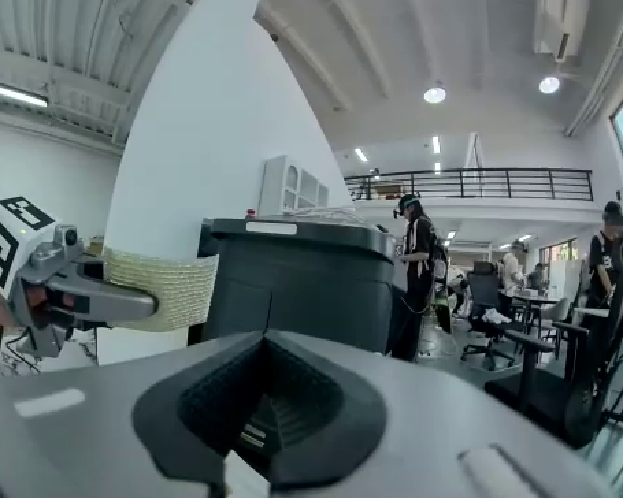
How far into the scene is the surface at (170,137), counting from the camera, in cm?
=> 44.6 centimeters
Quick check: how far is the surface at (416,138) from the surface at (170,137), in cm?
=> 580.6 centimeters
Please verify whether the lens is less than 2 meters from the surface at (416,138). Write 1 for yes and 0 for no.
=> 0
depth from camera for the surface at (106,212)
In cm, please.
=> 216.6 centimeters
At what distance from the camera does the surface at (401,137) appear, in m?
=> 4.825 meters
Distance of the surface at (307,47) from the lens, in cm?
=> 336.2 centimeters
